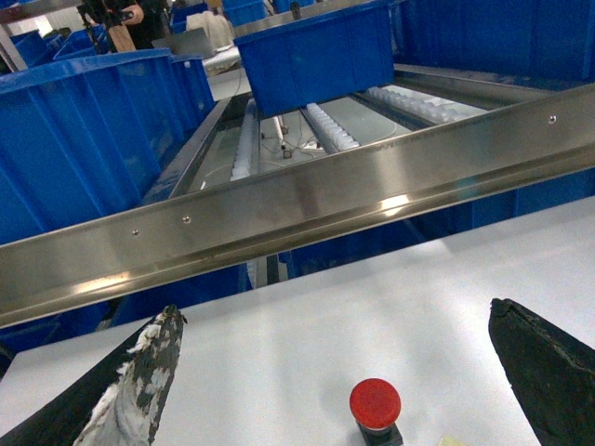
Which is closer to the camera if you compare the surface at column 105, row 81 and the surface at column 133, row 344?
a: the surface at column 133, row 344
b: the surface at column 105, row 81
a
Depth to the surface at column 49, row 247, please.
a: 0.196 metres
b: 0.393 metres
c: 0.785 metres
b
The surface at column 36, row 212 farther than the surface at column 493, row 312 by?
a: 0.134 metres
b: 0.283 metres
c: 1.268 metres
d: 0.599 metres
b
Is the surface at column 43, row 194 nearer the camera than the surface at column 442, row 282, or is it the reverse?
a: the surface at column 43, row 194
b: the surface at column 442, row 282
a
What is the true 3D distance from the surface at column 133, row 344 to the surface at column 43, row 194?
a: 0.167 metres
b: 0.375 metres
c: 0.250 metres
b
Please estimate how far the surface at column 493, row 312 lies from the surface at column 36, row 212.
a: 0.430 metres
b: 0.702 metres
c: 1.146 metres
a
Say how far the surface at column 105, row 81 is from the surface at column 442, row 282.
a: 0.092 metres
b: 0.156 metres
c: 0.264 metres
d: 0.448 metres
d
